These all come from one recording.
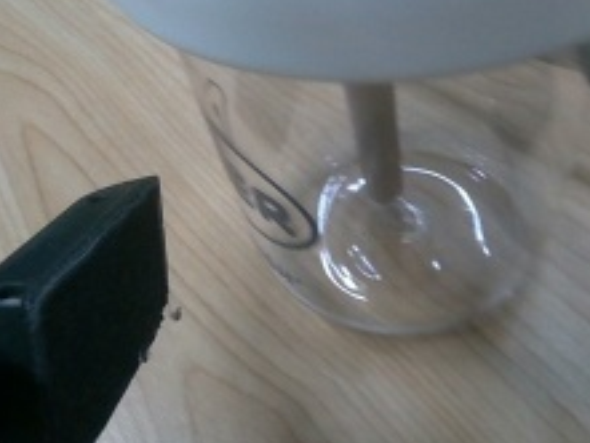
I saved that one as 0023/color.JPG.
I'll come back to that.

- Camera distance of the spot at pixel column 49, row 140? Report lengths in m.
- 0.194 metres
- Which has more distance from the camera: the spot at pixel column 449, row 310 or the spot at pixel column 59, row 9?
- The spot at pixel column 59, row 9
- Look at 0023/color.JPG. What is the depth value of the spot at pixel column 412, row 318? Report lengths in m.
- 0.132 metres
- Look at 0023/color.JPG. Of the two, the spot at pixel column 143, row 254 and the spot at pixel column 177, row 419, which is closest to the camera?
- The spot at pixel column 143, row 254
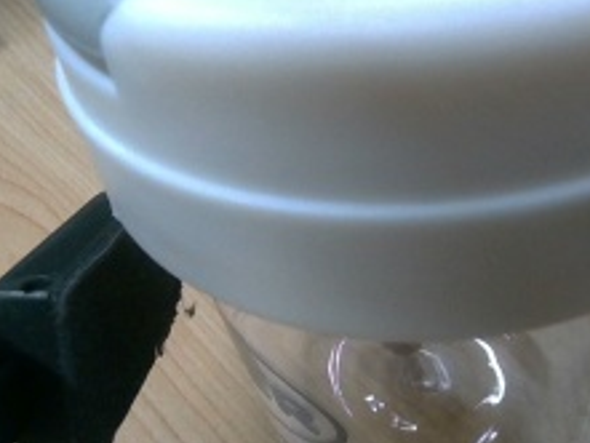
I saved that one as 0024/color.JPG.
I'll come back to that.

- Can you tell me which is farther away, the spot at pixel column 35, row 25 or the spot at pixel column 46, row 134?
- The spot at pixel column 35, row 25
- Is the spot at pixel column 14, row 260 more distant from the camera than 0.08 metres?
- Yep
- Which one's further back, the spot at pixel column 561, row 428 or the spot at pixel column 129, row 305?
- The spot at pixel column 561, row 428
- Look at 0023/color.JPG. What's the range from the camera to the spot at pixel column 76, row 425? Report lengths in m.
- 0.072 metres
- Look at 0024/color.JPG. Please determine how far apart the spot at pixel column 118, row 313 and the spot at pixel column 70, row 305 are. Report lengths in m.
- 0.011 metres
